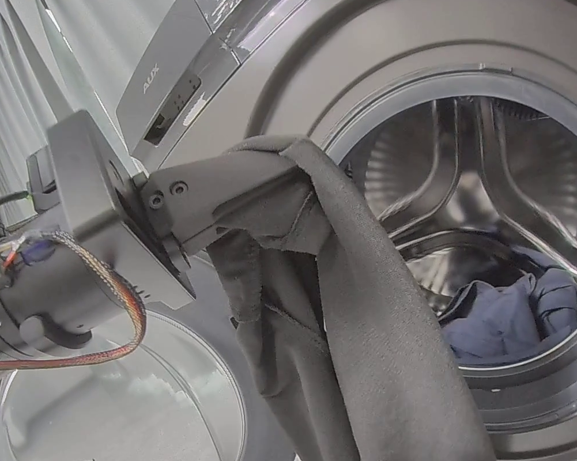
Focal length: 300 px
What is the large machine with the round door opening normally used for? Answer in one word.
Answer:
Washing
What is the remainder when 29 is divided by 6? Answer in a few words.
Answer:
5
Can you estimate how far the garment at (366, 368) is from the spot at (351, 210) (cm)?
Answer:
around 7.1 cm
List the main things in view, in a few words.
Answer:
Gripper, wires, grey cloth, blue cloth, washing machine, curtain
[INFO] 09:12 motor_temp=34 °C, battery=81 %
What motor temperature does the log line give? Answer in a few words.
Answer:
34 °C
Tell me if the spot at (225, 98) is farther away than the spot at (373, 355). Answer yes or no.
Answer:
yes
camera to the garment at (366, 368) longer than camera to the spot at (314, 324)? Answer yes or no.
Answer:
no
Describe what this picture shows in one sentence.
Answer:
A robot gripper holds a dark grey piece of clothing in front of an open front-loading washing machine with a blue garment inside its drum.
